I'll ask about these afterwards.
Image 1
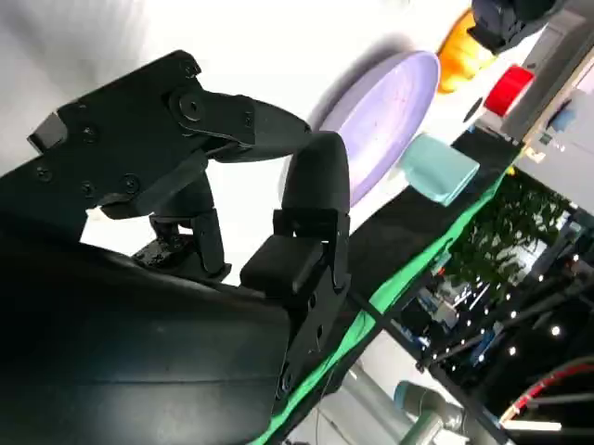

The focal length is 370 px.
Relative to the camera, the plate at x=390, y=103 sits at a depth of 14.8 in.
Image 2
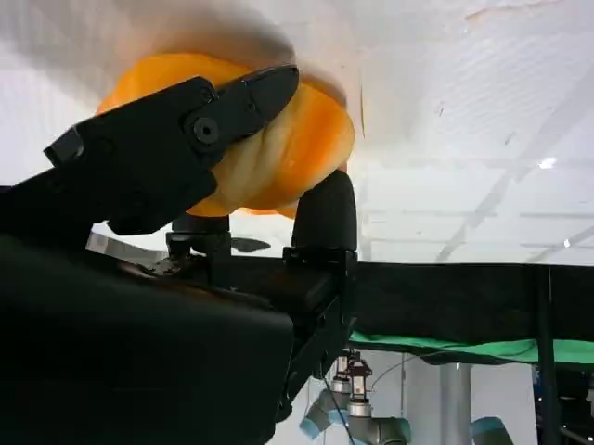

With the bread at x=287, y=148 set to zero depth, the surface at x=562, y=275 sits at 21.5 in.
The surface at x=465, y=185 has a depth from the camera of 8.8 in.
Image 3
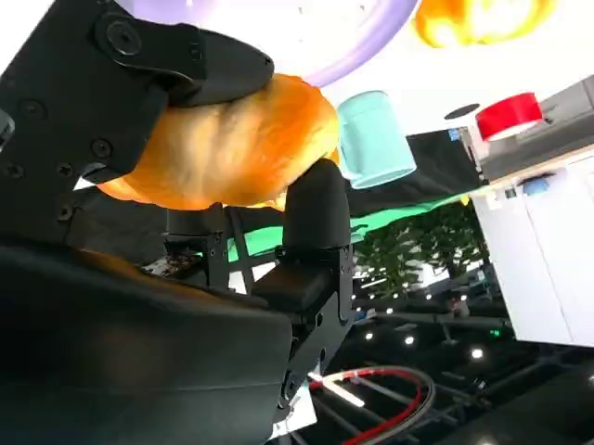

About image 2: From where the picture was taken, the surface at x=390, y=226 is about 12.6 in away.
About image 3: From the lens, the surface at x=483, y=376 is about 169.8 in away.
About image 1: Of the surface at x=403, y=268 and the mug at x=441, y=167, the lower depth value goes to the mug at x=441, y=167.
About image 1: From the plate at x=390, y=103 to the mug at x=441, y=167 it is 7.5 in.
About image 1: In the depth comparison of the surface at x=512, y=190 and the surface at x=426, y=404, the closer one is the surface at x=426, y=404.
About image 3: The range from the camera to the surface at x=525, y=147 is 76.2 in.
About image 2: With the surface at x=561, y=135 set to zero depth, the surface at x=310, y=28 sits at -1.7 in.
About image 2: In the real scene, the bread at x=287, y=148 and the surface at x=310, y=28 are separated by 1.6 in, point to point.
